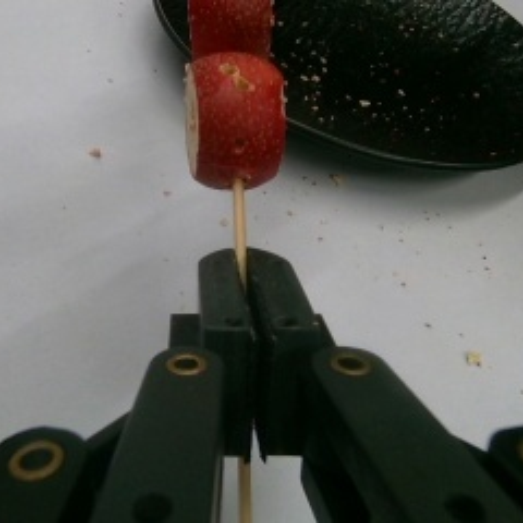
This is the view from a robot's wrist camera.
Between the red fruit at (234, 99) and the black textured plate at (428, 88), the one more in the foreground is the red fruit.
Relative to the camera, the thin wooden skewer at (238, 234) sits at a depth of 4 inches.
